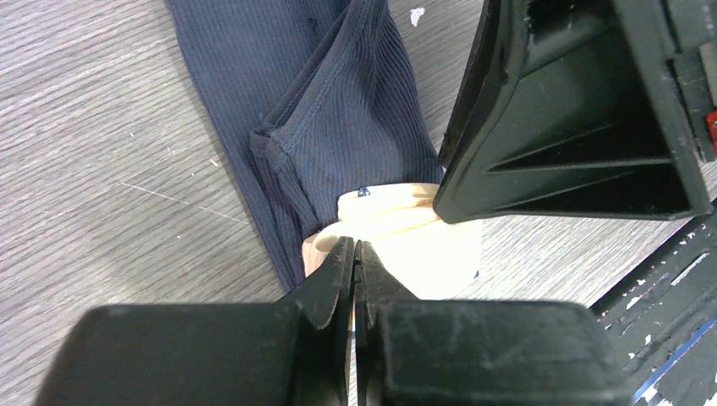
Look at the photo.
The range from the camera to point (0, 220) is 129 millimeters.
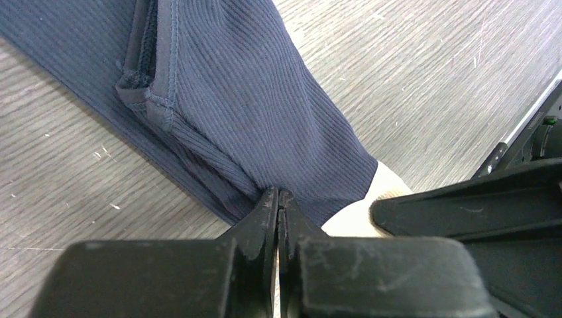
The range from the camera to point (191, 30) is 111 millimeters.
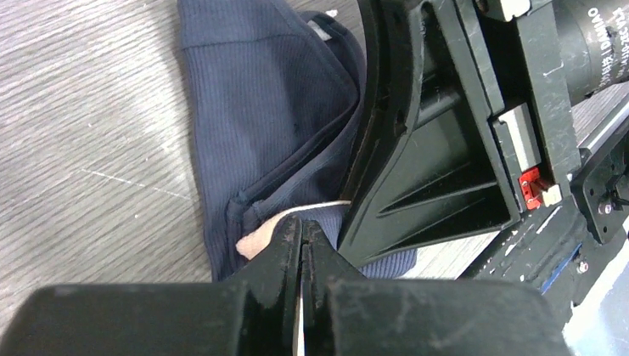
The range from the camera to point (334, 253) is 102 millimeters.
